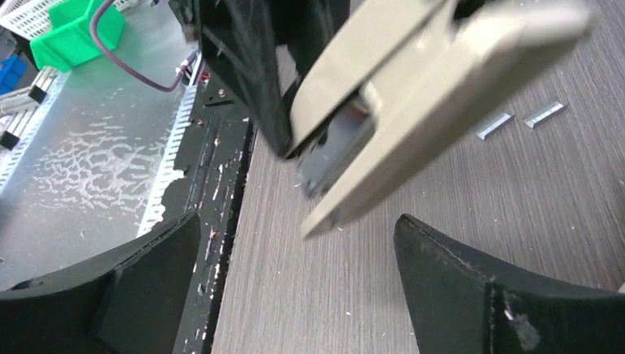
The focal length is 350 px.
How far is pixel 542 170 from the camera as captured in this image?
1.002ft

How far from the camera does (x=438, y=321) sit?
103 millimetres

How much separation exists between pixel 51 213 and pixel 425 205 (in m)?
0.518

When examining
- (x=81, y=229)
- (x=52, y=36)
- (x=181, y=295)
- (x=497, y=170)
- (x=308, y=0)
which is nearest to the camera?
(x=181, y=295)

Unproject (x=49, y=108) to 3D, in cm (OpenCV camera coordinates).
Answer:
(-51.7, -13.5, 66.5)

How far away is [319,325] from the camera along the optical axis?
30.1 centimetres

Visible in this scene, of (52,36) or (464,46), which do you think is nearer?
(464,46)

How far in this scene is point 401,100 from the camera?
0.296ft

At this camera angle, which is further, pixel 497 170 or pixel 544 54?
pixel 497 170

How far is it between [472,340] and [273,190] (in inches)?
12.53

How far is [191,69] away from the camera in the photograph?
1.846 feet

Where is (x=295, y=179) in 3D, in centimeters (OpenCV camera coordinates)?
(-1.9, 0.2, 38.7)

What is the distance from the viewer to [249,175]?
413mm

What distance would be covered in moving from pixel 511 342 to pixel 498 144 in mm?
301

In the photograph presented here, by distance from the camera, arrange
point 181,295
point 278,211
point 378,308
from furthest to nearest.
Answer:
point 278,211, point 378,308, point 181,295

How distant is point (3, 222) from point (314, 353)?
54.5cm

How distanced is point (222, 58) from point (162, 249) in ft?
0.396

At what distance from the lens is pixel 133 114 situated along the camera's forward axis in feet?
1.816

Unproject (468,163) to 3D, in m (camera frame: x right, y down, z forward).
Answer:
(0.145, -0.012, 0.330)

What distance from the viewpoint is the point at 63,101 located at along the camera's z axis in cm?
65.7

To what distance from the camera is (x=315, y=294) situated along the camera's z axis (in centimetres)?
31.6

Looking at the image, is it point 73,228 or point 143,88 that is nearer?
point 73,228

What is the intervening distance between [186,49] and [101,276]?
0.600 meters
